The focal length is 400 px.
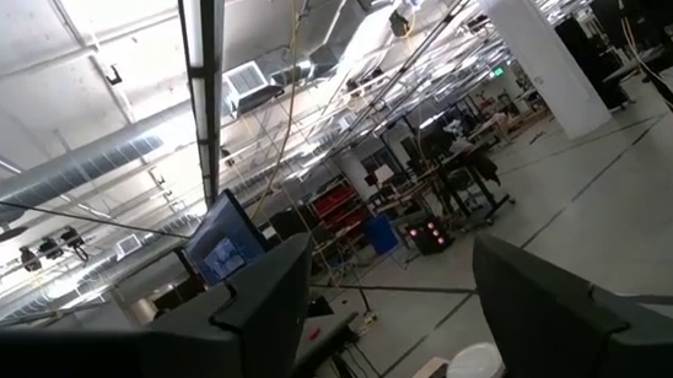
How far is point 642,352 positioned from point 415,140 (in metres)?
5.461

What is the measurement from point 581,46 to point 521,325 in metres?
6.031

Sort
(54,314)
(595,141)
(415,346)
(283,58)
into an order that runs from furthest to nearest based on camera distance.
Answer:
(595,141) → (54,314) → (283,58) → (415,346)

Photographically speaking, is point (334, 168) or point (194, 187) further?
point (334, 168)

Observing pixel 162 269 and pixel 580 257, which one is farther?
pixel 162 269

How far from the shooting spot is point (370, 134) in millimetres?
5598

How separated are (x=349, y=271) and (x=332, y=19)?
331.1 cm

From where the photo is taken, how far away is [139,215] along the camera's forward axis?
480.2 centimetres

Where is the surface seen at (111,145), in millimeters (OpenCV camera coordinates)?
(-1937, -377, 3500)

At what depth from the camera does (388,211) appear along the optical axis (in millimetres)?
5604

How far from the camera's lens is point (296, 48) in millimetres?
4222

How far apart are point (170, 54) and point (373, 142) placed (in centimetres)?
304.7

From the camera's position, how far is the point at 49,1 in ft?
7.659

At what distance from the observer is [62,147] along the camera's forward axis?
3567 mm

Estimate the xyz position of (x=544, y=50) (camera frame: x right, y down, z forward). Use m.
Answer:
(2.635, -1.747, 4.856)

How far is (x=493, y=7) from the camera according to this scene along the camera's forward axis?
4963mm

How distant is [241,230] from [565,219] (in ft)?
11.032

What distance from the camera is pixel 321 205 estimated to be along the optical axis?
18.151 ft

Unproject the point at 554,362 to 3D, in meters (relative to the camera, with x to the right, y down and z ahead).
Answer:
(0.039, 0.031, 0.069)

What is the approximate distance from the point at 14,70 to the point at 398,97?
13.661ft

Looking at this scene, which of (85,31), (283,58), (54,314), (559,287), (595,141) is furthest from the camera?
(595,141)

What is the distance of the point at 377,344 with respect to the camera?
12.017ft

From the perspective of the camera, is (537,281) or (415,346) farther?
(415,346)
